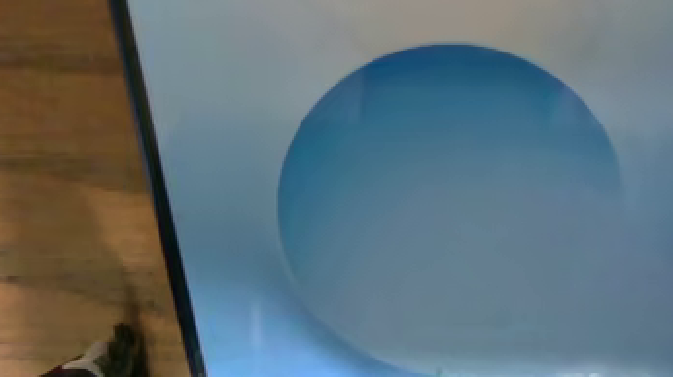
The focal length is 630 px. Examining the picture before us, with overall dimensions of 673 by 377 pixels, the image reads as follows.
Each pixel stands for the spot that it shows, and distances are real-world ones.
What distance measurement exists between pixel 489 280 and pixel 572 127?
0.93 inches

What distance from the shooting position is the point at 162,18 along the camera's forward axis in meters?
0.08

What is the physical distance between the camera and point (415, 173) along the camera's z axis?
0.08 metres

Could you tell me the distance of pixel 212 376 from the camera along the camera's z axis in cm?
9.8

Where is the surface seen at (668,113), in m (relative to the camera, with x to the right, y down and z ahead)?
(0.042, -0.010, 0.075)

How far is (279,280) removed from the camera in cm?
9.0

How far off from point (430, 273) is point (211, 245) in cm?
3.0

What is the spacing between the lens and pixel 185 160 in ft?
0.29

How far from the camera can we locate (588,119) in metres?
0.08

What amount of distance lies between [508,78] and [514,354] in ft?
0.13

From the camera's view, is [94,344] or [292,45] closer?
[292,45]

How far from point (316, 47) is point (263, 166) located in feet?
0.06

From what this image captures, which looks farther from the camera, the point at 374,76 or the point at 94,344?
the point at 94,344

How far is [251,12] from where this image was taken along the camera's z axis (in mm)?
79

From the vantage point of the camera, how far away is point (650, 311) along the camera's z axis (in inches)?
3.27

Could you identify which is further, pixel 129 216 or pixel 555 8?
pixel 129 216

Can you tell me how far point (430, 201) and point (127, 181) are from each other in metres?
0.04

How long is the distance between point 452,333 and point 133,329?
47 millimetres

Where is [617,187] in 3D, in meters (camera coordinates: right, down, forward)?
(0.037, 0.000, 0.079)

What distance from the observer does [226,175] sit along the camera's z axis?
8.7cm

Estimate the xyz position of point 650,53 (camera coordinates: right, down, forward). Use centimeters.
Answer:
(3.9, -1.7, 7.3)
